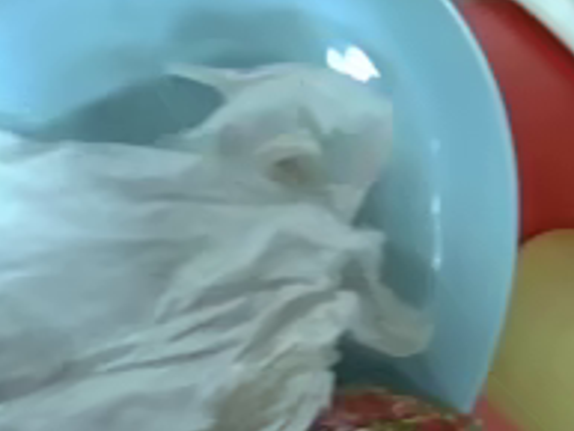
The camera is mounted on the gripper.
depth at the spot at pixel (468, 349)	27.7 centimeters
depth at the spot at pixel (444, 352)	27.3 centimeters
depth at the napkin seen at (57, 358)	18.5 centimeters
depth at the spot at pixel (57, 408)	18.5 centimeters
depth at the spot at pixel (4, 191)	17.8 centimeters
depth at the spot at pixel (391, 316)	25.4 centimeters
